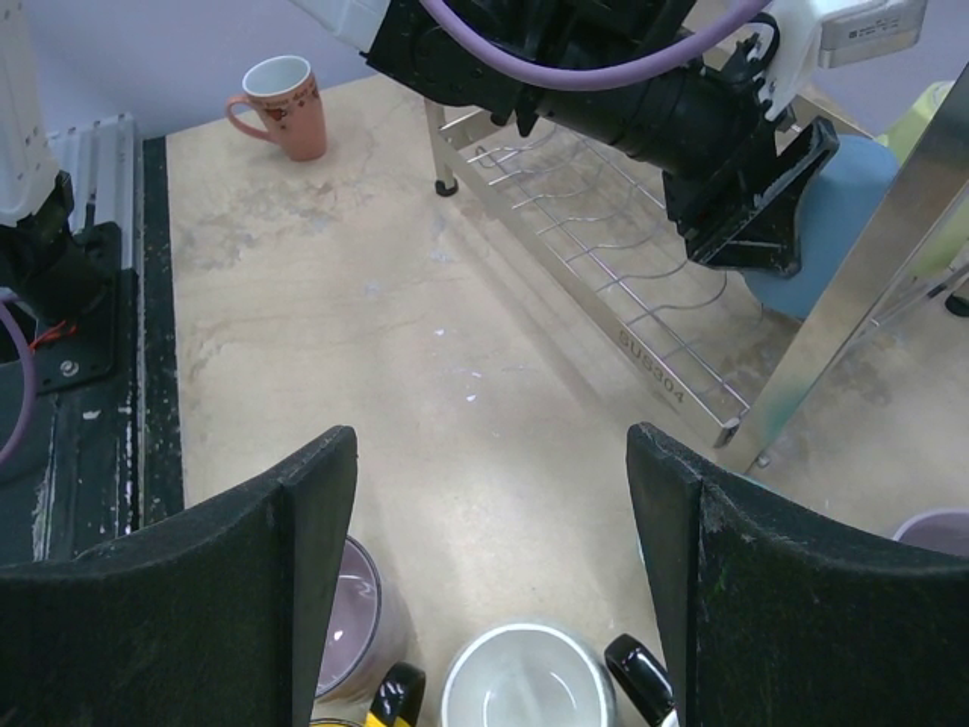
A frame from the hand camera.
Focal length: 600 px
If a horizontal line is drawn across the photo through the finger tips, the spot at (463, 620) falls below it.
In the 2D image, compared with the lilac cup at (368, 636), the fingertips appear higher.
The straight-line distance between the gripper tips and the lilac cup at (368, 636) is 20.4 centimeters.
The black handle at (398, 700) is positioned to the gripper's left.
